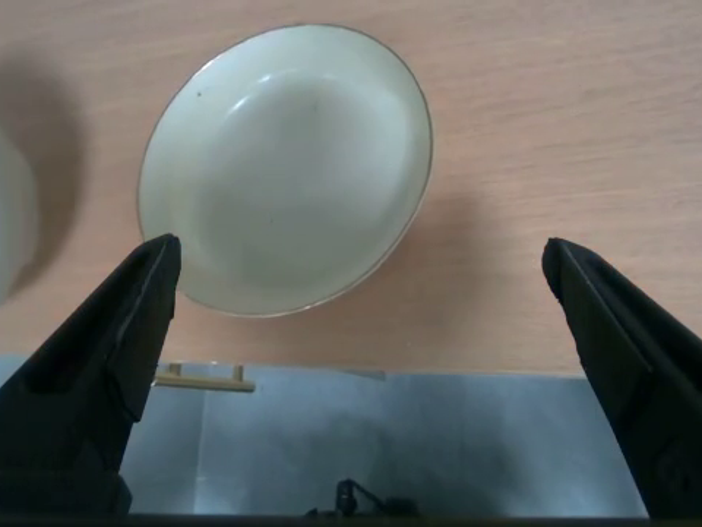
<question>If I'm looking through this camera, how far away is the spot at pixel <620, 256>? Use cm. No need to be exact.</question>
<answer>Approximately 20 centimeters</answer>
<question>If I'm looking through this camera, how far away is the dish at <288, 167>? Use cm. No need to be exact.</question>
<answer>Approximately 26 centimeters</answer>
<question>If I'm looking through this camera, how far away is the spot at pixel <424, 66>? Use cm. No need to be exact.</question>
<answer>Approximately 26 centimeters</answer>
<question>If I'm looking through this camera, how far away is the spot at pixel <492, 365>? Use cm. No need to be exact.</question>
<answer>Approximately 20 centimeters</answer>
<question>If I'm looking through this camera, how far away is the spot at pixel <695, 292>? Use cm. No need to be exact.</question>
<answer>Approximately 19 centimeters</answer>
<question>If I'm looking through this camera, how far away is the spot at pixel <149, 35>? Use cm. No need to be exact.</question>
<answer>Approximately 34 centimeters</answer>
